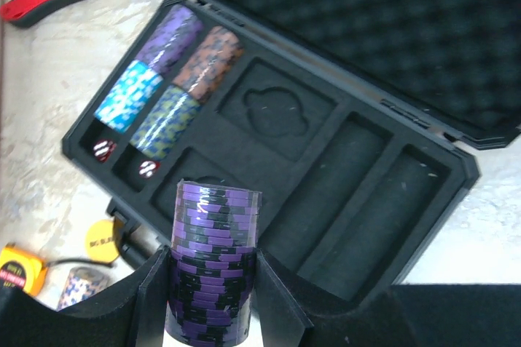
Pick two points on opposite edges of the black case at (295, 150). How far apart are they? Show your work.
Actual size: about 36.9 cm
Endpoints: (63, 150), (463, 150)
Apparent size = 463 - 63 = 400 px
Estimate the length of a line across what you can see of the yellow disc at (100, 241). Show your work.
Actual size: about 4.6 cm
Endpoints: (98, 221), (103, 261)
Apparent size = sqrt((103 - 98)^2 + (261 - 221)^2) = 40 px
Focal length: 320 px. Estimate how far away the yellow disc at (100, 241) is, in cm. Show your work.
Depth = focal length * actual size / apparent size = 320 * 4.6 / 40 = 36.8 cm
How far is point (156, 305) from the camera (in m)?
0.096
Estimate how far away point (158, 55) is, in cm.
30.6
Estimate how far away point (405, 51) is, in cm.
26.0
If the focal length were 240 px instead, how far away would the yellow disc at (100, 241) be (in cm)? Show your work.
Depth = focal length * actual size / apparent size = 240 * 4.6 / 40 = 27.6 cm
